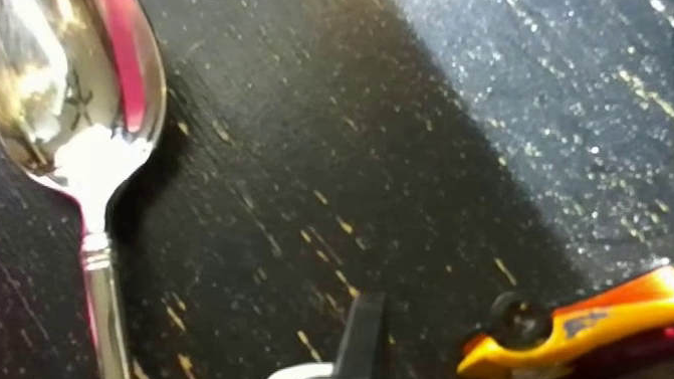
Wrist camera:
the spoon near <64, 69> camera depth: 18.7 cm
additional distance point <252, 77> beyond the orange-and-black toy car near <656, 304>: 6.3 cm
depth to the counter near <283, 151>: 19.1 cm
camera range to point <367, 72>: 19.7 cm
